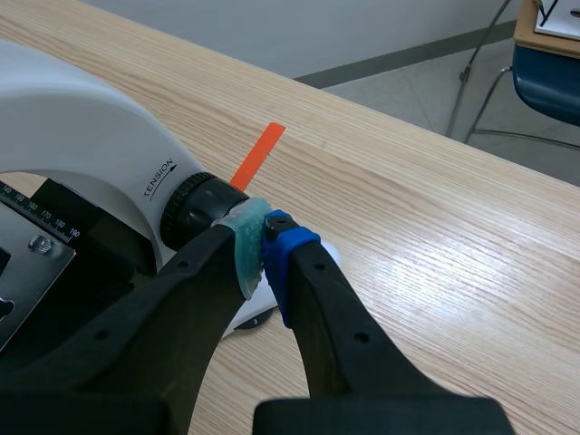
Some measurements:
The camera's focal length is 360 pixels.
(1) Pick the farther one: the tension knob at (196,209) or pixel (200,39). Answer in JSON.
Solution: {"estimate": "pixel (200,39)"}
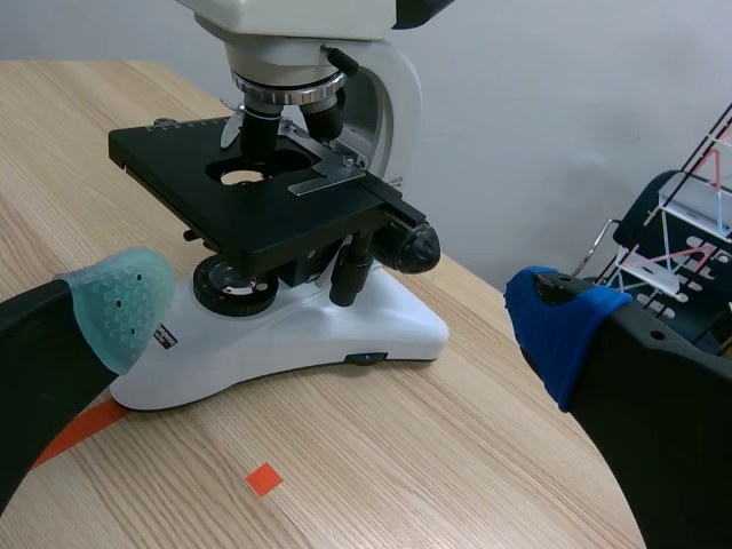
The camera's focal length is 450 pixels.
(2) Pick the farther one: pixel (321,448) or pixel (693,164). Answer in JSON.
Solution: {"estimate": "pixel (693,164)"}
